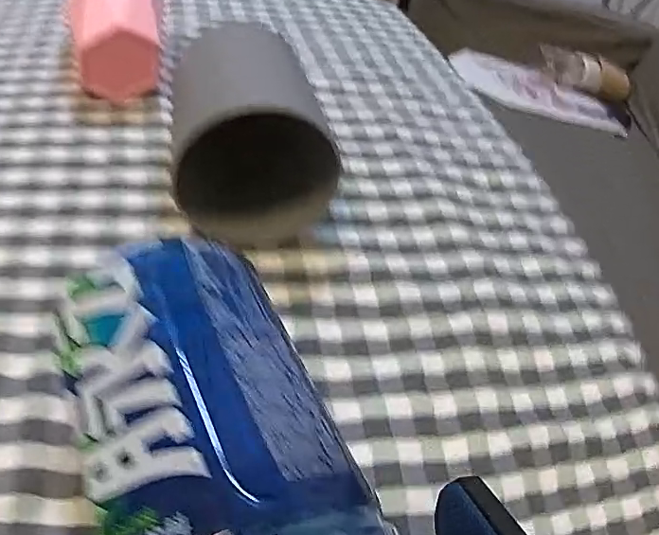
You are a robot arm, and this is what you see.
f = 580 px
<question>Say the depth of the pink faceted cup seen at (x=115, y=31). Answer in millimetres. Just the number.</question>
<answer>282</answer>
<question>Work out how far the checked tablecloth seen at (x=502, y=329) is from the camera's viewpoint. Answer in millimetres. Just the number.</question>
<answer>253</answer>
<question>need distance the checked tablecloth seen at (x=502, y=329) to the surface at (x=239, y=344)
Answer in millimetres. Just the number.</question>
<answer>154</answer>
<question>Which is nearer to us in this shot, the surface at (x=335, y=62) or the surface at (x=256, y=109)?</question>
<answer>surface at (x=256, y=109)</answer>
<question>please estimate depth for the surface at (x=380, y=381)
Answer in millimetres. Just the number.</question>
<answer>219</answer>
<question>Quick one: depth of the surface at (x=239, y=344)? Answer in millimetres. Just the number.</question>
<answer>137</answer>
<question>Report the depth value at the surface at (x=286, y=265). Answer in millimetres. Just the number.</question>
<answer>251</answer>
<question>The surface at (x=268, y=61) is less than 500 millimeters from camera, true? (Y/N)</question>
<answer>Y</answer>
